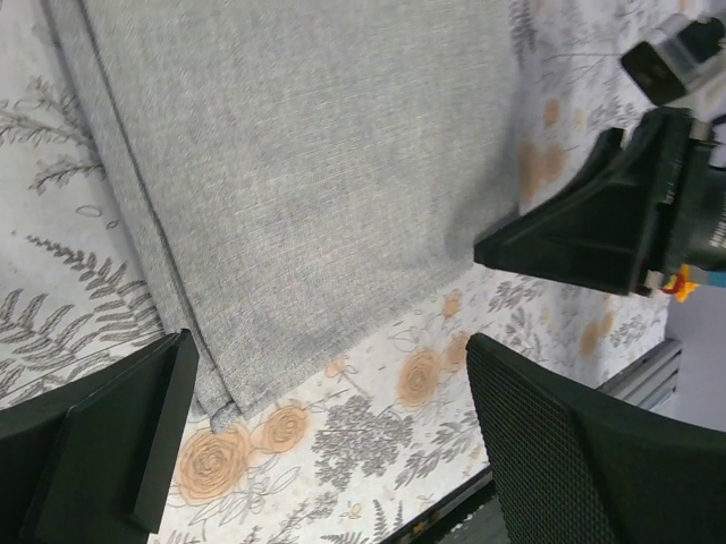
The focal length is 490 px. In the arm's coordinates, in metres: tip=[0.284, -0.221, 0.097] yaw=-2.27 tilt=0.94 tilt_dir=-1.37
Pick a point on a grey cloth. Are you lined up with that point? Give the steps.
Grey cloth: at (301, 119)
Spot straight below the gripper: (202, 291)
Offset right in the picture ≈ 0.052 m
Offset up in the picture ≈ 0.076 m
Picture right, in the arm's axes = (cos(yaw), sin(yaw)) = (cos(-2.27), sin(-2.27)) = (-0.644, -0.765)
Picture up, in the arm's axes = (-sin(yaw), cos(yaw)) = (0.765, -0.644)
Move = offset right × picture right + offset up × picture up = 0.052 × (-0.644, -0.765) + 0.076 × (0.765, -0.644) = (0.025, -0.089) m
Target = tip + move = (0.284, -0.221) + (0.025, -0.089) = (0.309, -0.310) m
Distance to move = √(0.025² + (-0.089)²) = 0.092 m
Lined up (within 0.02 m)? 0.092 ≥ 0.02, so no
